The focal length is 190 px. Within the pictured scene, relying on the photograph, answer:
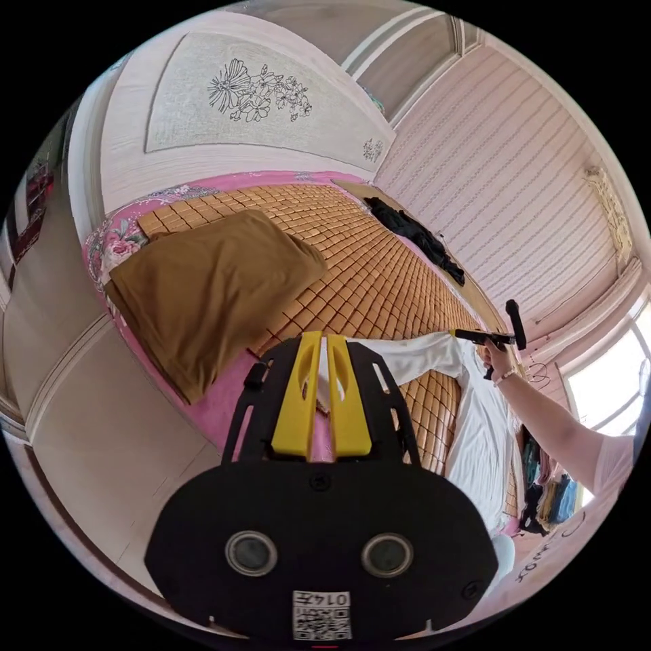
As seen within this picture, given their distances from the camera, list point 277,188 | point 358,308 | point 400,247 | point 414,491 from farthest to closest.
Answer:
point 400,247, point 277,188, point 358,308, point 414,491

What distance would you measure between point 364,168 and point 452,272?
0.98m

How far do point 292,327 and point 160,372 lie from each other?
0.613ft

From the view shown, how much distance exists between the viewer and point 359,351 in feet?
0.34

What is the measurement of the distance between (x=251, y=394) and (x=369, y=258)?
1.724ft

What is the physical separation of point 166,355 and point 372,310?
0.37 m

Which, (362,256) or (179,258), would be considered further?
(362,256)

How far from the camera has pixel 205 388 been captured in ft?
0.61

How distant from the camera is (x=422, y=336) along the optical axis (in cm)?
43.5

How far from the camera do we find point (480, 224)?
3.928 ft

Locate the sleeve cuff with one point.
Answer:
[323, 369]

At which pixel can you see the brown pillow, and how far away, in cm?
(210, 291), 22.6 cm

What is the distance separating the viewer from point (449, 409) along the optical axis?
1.176 feet

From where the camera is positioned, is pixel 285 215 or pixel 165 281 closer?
pixel 165 281

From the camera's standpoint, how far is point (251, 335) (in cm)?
23.7

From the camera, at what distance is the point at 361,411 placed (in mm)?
73

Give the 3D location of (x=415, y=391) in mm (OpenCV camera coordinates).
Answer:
(165, 114, 336)

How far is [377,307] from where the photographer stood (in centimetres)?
41.2

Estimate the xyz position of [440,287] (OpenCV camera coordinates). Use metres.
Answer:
(0.474, -0.194, 0.723)
